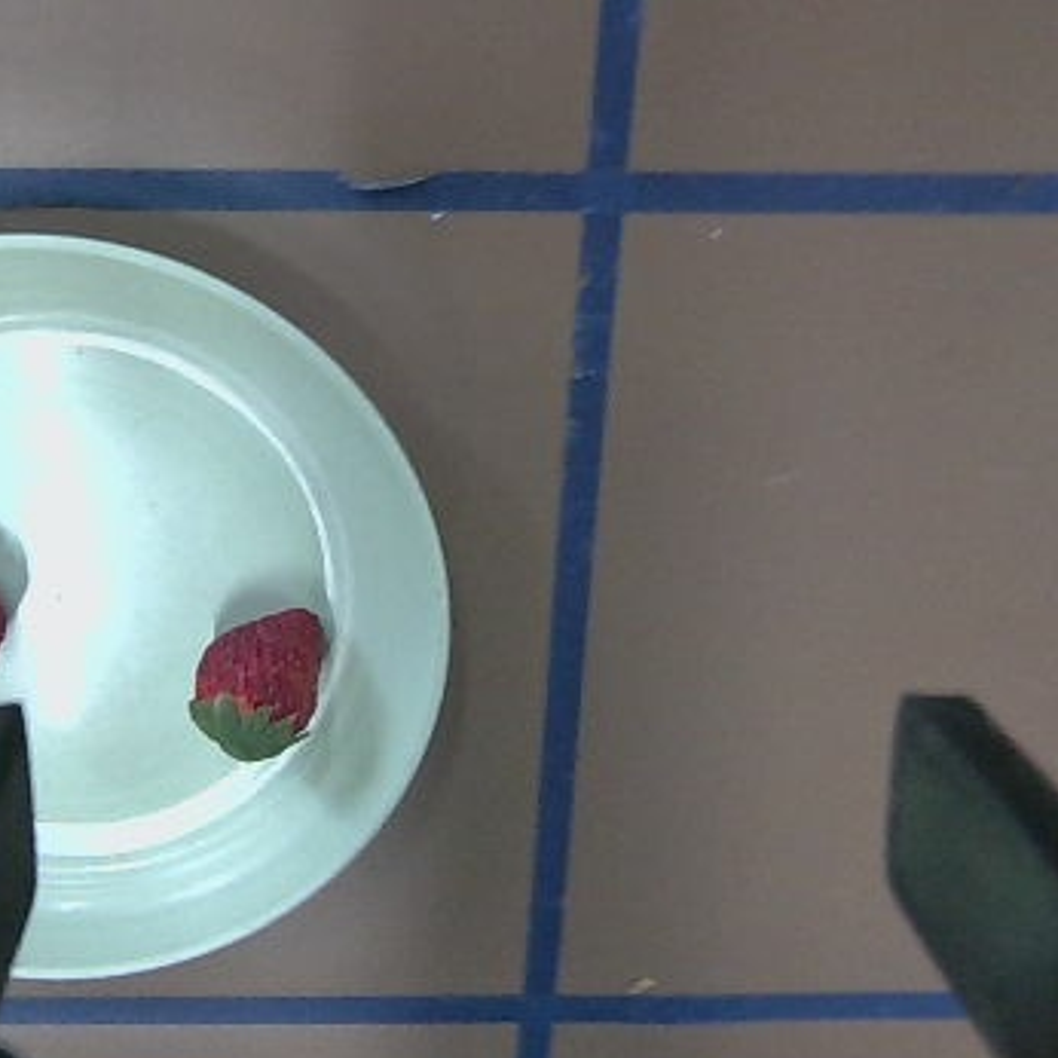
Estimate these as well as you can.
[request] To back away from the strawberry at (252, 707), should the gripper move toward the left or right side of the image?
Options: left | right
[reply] right
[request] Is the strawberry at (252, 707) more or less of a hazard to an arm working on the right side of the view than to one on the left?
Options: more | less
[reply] less
